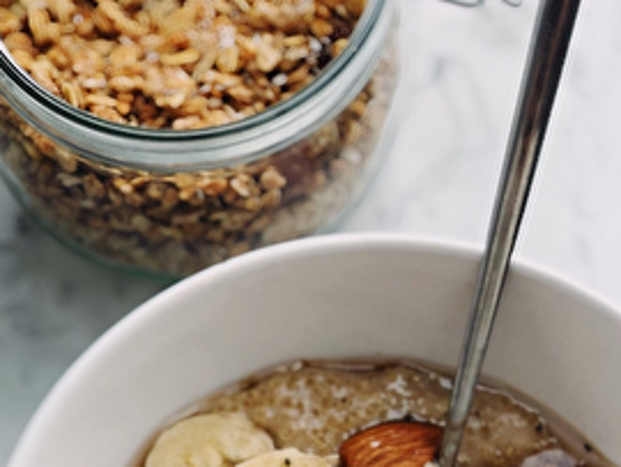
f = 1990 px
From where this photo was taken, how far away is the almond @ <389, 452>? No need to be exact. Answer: 0.47 metres
